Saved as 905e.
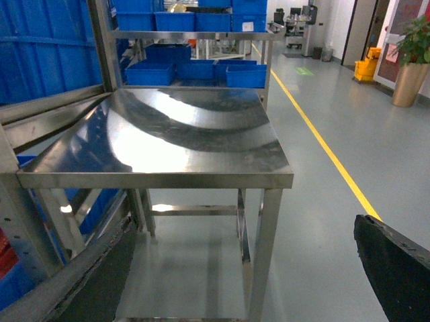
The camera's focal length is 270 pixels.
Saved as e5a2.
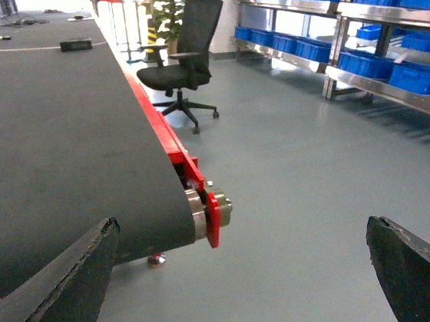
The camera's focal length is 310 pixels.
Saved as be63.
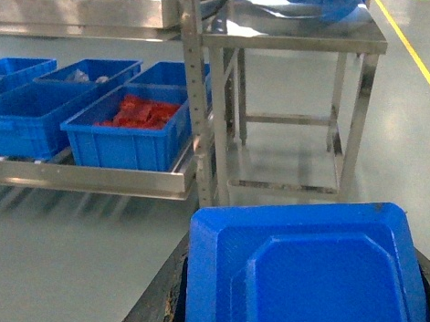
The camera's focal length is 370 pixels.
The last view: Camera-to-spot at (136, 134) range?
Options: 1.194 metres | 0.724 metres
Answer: 1.194 metres
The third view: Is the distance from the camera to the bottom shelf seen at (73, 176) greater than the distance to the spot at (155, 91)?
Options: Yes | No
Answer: No
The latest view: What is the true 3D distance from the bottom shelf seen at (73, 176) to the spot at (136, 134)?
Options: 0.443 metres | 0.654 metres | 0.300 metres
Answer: 0.300 metres
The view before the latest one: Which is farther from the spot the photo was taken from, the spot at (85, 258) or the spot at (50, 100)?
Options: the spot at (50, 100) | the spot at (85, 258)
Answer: the spot at (50, 100)
